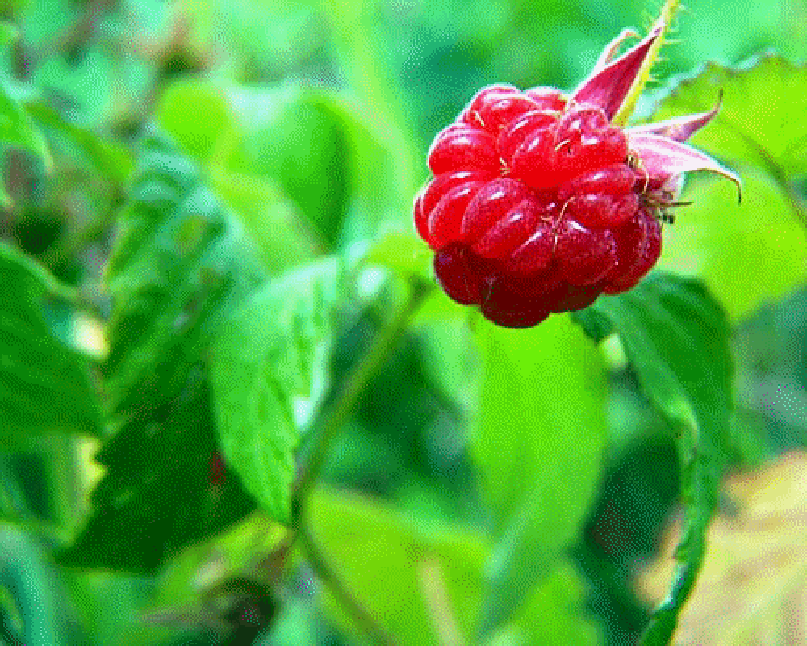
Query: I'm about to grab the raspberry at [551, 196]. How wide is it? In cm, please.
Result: 1.8
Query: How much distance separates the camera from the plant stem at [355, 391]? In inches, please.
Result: 7.3
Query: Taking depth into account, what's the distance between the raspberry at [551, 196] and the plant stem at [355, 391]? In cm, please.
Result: 4.8
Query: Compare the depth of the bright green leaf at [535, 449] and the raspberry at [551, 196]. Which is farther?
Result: bright green leaf
